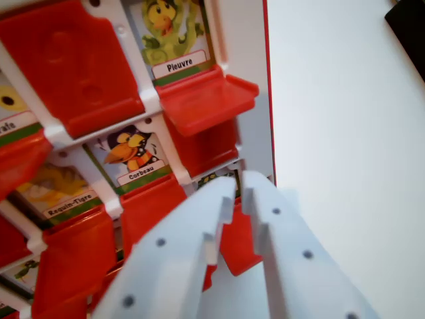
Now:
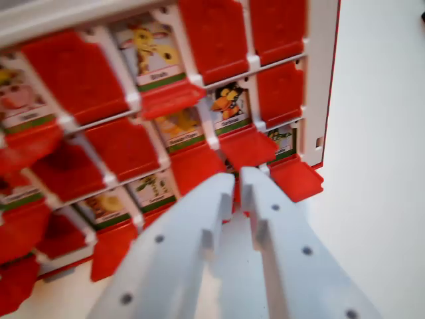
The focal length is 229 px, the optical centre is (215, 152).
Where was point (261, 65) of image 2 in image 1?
[163, 103]
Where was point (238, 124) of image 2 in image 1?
[155, 174]
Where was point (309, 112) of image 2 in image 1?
[247, 152]
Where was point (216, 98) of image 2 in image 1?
[111, 147]
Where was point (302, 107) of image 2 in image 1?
[237, 146]
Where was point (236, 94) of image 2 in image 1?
[143, 138]
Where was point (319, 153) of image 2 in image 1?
hidden
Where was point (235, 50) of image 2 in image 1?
[116, 85]
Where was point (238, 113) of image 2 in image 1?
[151, 161]
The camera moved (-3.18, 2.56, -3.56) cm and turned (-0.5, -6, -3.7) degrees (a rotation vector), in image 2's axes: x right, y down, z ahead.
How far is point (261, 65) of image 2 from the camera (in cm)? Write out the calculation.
Match in image 1: (163, 103)
Lens distortion: small
Without the rotation = (163, 103) rotated by (0.5, 6, 3.7) degrees = (191, 99)
Disparity in x = 191 - 261 = -70 px
Pixels from centre = 191 - 215 = -24 px
Depth = (focal length · move right - pixels from centre · move ahead) / disparity = (229 · (-3.18) - (-24) · (-3.56)) / (-70) = (-728.22 - 85.44) / (-70) = -813.66 / (-70) = 11.6 cm
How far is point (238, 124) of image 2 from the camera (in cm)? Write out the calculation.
Match in image 1: (155, 174)
Lens distortion: small
Without the rotation = (155, 174) rotated by (0.5, 6, 3.7) degrees = (179, 168)
Disparity in x = 179 - 238 = -59 px
Pixels from centre = 179 - 215 = -36 px
Depth = (focal length · move right - pixels from centre · move ahead) / disparity = (229 · (-3.18) - (-36) · (-3.56)) / (-59) = (-728.22 - 128.16) / (-59) = -856.38 / (-59) = 14.5 cm
